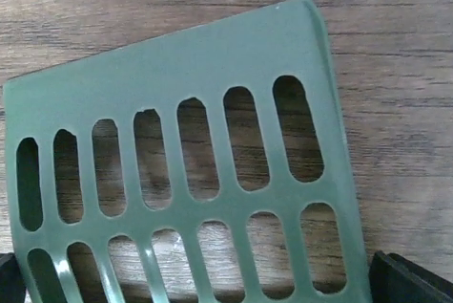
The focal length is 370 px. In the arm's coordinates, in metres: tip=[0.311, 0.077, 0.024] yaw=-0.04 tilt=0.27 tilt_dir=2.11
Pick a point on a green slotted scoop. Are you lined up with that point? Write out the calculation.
Green slotted scoop: pixel (253, 48)
Spot straight below the gripper: (195, 276)
Offset right in the image: about 0.012 m
Offset up in the image: about 0.057 m
Image right, in the arm's axes = (cos(yaw), sin(yaw)) = (cos(-0.04), sin(-0.04)) = (0.999, -0.040)
Image up, in the arm's axes = (-sin(yaw), cos(yaw)) = (0.040, 0.999)
Move = offset right * image right + offset up * image up = 0.012 * (0.999, -0.040) + 0.057 * (0.040, 0.999) = (0.014, 0.056) m
New position = tip + move = (0.311, 0.077) + (0.014, 0.056) = (0.325, 0.133) m
Distance to move = sqrt(0.014^2 + 0.056^2) = 0.058 m
Lined up (within 0.02 m)? 0.058 >= 0.02, so no
